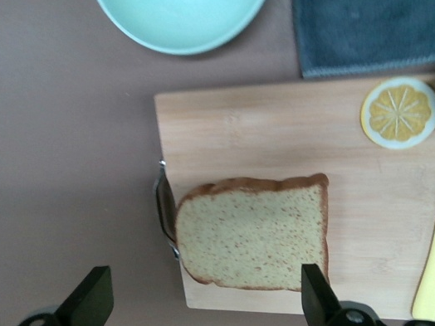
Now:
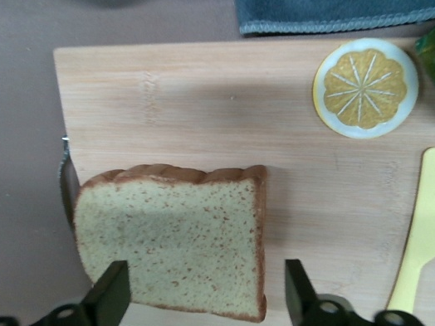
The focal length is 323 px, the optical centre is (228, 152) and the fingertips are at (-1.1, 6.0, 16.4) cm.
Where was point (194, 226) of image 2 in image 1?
[274, 223]
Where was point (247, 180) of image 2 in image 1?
[315, 185]
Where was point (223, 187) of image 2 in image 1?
[297, 192]
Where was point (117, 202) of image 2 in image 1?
[212, 209]
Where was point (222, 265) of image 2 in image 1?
[296, 251]
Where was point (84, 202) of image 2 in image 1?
[184, 211]
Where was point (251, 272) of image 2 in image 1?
[318, 255]
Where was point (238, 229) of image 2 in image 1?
[308, 222]
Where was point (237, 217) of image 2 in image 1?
[307, 214]
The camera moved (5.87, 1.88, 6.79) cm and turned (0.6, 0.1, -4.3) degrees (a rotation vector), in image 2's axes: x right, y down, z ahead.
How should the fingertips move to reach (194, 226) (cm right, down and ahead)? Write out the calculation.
Match in image 1: (274, 223)
Lens distortion: small
Without the rotation = (274, 223) rotated by (-0.6, -0.1, 4.3) degrees = (268, 230)
Shift in x = 268 - 194 = 74 px
Pixels from centre = 268 - 228 = 40 px
Depth = (focal length * move right - pixels from centre * move ahead) / shift = (323 * 5.87 - 40 * 6.79) / 74 = (1896.01 - 271.6) / 74 = 1624.41 / 74 = 22.0 cm
Right of the camera = (x - centre x) * depth / focal length = (194 - 228) * 22.0 / 323 = -2.3 cm
Down from the camera = (y - centre y) * depth / focal length = (226 - 152) * 22.0 / 323 = 5.0 cm
From the fingertips = (right, down, depth) - fingertips = (-2.3, 5.0, 22.0) - (-1.1, 6.0, 16.4) = (-1.2, -1.0, 5.6) cm
Between the fingers? no
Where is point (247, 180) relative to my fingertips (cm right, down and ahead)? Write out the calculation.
Match in image 1: (315, 185)
Lens distortion: small
Without the rotation = (315, 185) rotated by (-0.6, -0.1, 4.3) degrees = (312, 195)
Shift in x = 312 - 247 = 65 px
Pixels from centre = 312 - 228 = 84 px
Depth = (focal length * move right - pixels from centre * move ahead) / shift = (323 * 5.87 - 84 * 6.79) / 65 = (1896.01 - 570.36) / 65 = 1325.65 / 65 = 20.4 cm
Right of the camera = (x - centre x) * depth / focal length = (247 - 228) * 20.4 / 323 = 1.2 cm
Down from the camera = (y - centre y) * depth / focal length = (180 - 152) * 20.4 / 323 = 1.8 cm
From the fingertips = (right, down, depth) - fingertips = (1.2, 1.8, 20.4) - (-1.1, 6.0, 16.4) = (2.3, -4.2, 4.0) cm
Between the fingers? no
